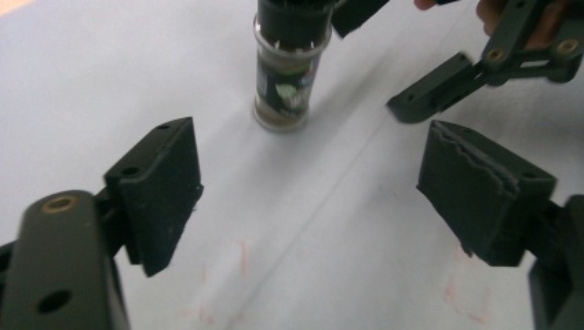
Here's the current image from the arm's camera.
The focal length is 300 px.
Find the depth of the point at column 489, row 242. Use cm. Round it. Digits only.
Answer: 8
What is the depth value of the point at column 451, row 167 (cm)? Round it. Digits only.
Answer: 9
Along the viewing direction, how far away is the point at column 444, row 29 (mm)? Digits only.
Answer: 294
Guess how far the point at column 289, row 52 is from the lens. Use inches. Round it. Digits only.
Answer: 6
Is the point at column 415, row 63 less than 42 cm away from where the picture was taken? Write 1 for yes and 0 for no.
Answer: 1
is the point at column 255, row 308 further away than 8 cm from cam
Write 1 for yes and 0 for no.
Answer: 1
